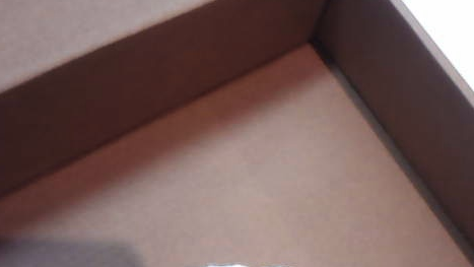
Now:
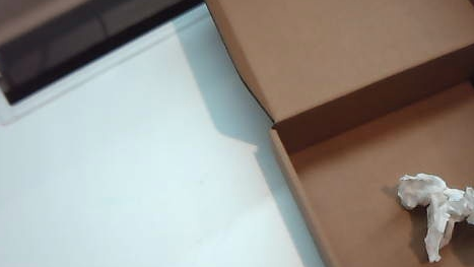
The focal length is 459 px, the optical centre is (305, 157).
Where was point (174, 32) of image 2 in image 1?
out of view
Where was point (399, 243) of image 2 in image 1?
out of view
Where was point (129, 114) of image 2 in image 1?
out of view
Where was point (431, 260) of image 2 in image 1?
out of view
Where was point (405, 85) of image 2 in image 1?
[169, 62]
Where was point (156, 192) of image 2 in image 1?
out of view
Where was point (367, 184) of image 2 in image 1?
out of view
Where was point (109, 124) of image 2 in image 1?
out of view
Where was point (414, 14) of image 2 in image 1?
out of view
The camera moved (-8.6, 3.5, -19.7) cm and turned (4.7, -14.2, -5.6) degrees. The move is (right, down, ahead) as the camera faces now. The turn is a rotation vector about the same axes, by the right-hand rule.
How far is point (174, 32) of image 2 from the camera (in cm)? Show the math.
Match in image 1: out of view, so can't triangulate
Depth ≈ 44.2 cm
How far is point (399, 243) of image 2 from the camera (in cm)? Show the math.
Match in image 1: out of view, so can't triangulate
Depth ≈ 36.8 cm
